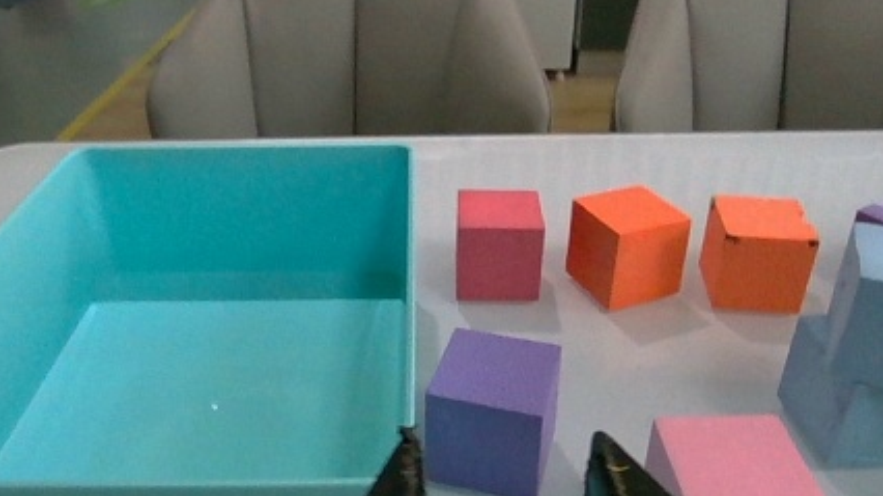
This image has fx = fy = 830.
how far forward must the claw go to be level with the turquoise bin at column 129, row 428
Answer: approx. 11.2in
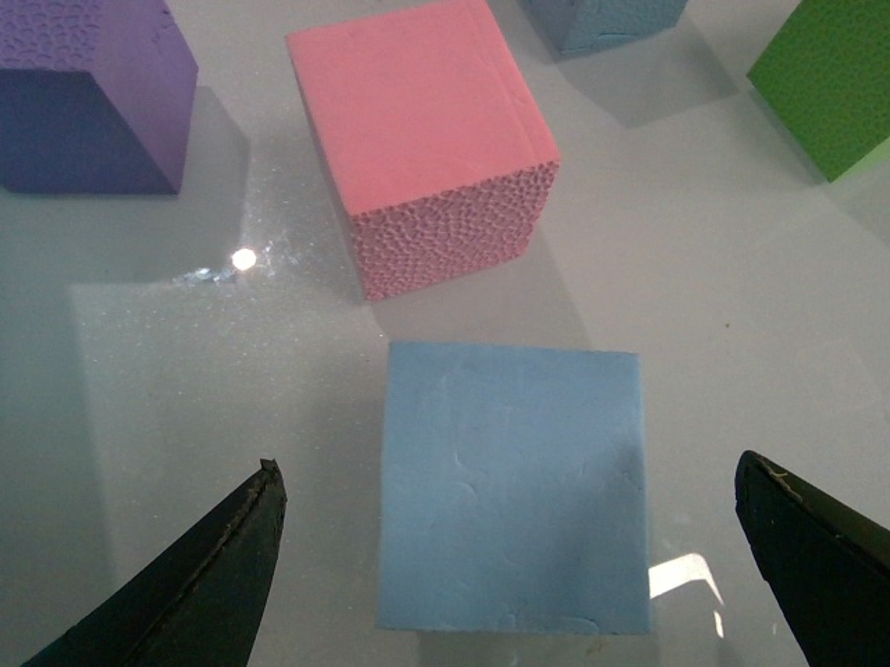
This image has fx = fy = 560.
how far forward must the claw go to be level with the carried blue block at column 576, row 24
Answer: approx. 7.0in
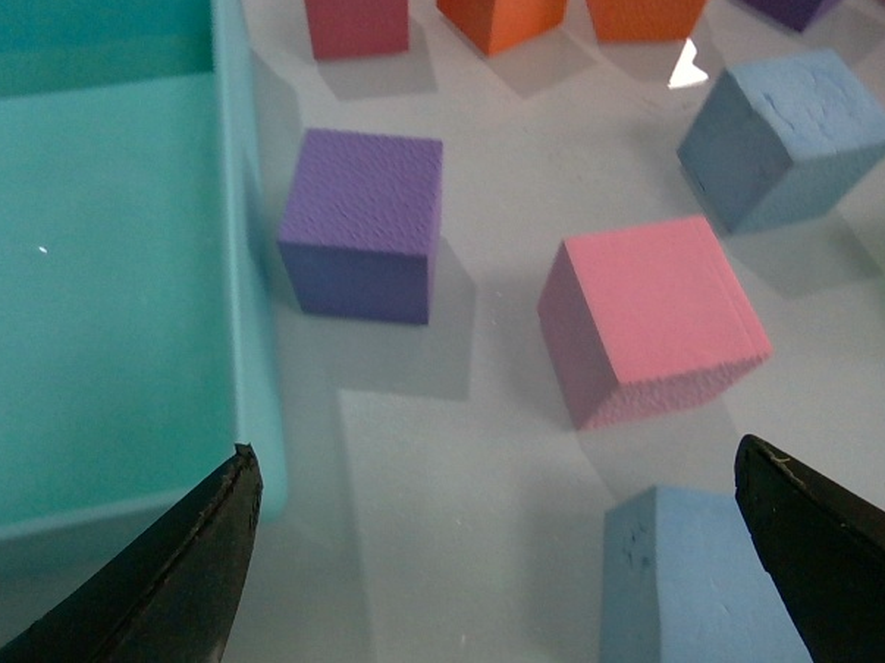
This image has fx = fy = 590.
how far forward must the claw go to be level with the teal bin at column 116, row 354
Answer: approx. 5.6in
